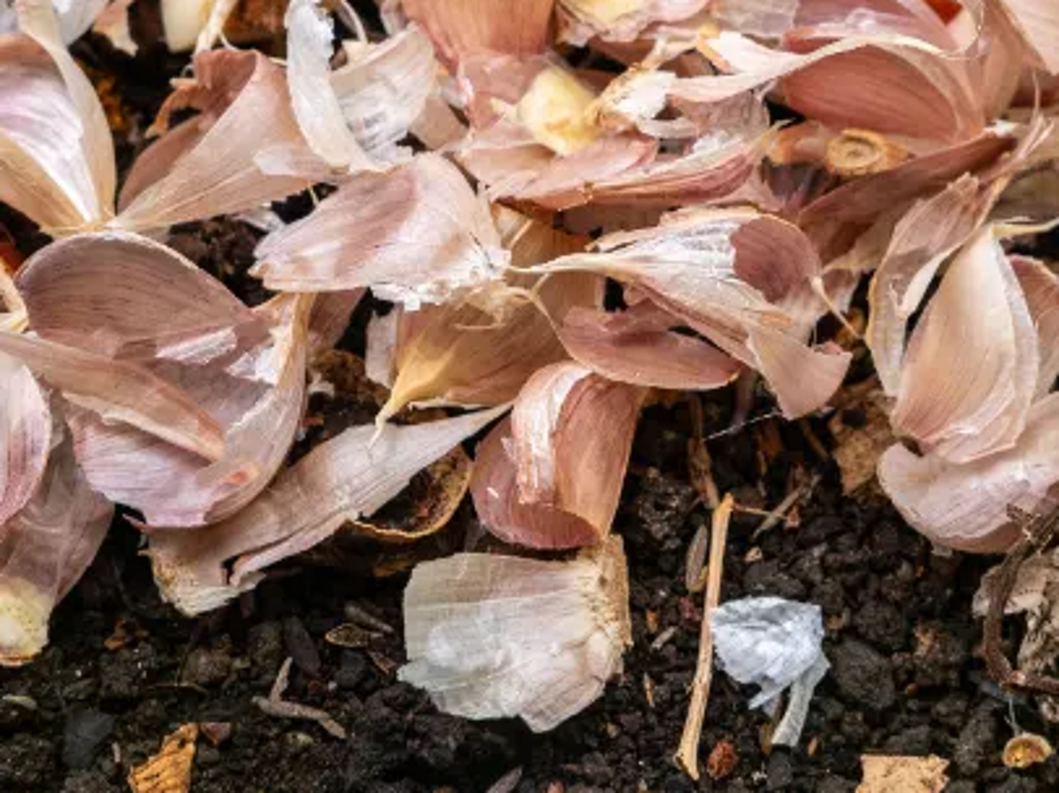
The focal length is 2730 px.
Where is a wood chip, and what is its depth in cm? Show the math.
Position in the image: (705, 643)
Opposite edges: (689, 776), (729, 494)
Span in pixels = √((729 − 689)² + (776 − 494)²) = 285 px
Real span ≈ 2.8 cm
Depth = focal length × real span ÷ span in pixels = 2730 × 2.8 ÷ 285 = 26.8 cm
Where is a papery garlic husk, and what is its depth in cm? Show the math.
Position in the image: (301, 509)
Opposite edges: (160, 588), (499, 408)
Span in pixels = √((499 − 160)² + (588 − 408)²) = 384 px
Real span ≈ 3.8 cm
Depth = focal length × real span ÷ span in pixels = 2730 × 3.8 ÷ 384 = 27.0 cm
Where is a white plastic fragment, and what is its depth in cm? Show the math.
Position in the image: (773, 656)
Opposite edges: (744, 598), (799, 739)
Span in pixels = √((799 − 744)² + (739 − 598)²) = 151 px
Real span ≈ 1.5 cm
Depth = focal length × real span ÷ span in pixels = 2730 × 1.5 ÷ 151 = 27.1 cm
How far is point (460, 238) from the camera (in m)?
0.268
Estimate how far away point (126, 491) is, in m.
0.266
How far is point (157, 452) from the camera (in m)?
0.268
